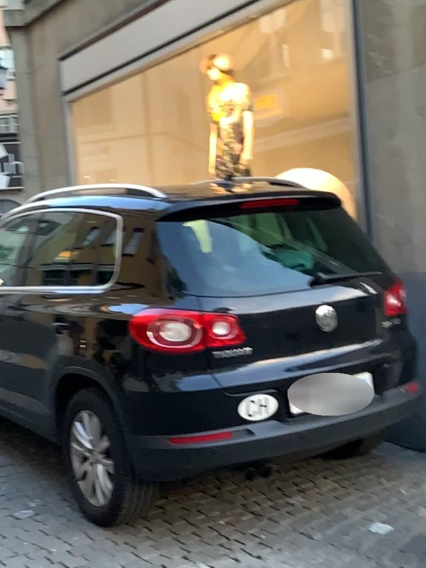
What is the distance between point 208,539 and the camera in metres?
3.92

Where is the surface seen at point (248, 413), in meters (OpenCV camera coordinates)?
(0.16, 0.57, 3.82)

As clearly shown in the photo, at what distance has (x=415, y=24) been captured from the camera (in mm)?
4963

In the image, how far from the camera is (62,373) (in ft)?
14.9

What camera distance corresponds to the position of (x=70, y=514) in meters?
4.28

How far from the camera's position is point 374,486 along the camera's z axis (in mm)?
4526

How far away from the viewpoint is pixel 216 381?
3.77 metres

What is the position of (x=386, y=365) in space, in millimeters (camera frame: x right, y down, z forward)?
(857, 400, 4239)

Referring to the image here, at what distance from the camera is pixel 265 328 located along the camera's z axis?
3935mm

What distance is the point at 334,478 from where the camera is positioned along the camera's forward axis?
4.67 meters

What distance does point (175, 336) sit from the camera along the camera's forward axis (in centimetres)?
381
